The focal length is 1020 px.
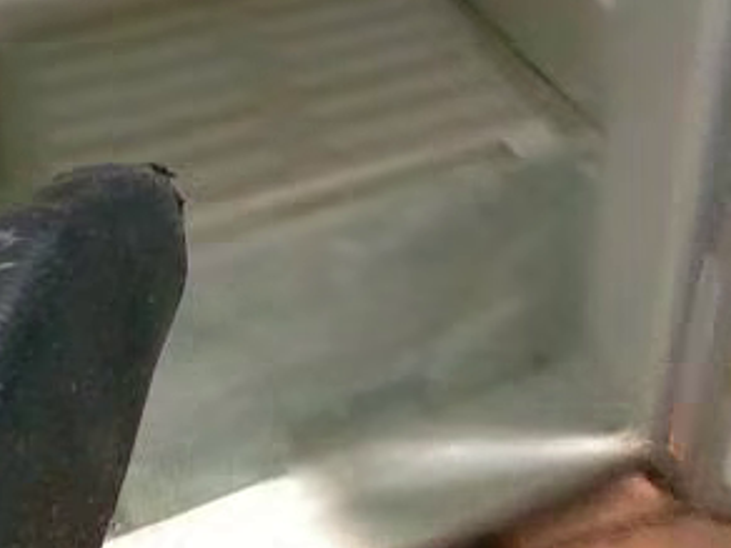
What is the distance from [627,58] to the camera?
1.902ft

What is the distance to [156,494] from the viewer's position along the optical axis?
0.708 metres

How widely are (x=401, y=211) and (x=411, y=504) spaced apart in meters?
0.217

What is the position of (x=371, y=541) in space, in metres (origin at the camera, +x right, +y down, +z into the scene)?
(0.006, 0.179, 0.703)

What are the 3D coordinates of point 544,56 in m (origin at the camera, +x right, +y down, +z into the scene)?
(0.121, -0.146, 0.663)

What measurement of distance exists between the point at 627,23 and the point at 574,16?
0.181 feet

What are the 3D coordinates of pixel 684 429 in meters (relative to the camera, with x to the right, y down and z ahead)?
(0.222, 0.108, 0.702)

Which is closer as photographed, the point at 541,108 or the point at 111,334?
the point at 111,334

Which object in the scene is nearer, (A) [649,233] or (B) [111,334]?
(B) [111,334]

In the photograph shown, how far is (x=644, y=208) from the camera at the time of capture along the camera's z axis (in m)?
0.622

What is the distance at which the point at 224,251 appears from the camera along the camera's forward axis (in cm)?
58.8

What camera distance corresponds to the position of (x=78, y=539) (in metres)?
0.080

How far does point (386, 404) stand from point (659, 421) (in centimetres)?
19.6

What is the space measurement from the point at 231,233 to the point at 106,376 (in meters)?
0.497

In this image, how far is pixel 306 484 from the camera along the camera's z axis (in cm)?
73.0

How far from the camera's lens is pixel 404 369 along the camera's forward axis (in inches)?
28.84

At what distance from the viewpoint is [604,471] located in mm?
748

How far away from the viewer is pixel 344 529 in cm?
70.7

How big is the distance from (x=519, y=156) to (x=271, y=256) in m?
0.165

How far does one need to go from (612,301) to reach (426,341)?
0.133 m

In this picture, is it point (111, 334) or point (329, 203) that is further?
point (329, 203)
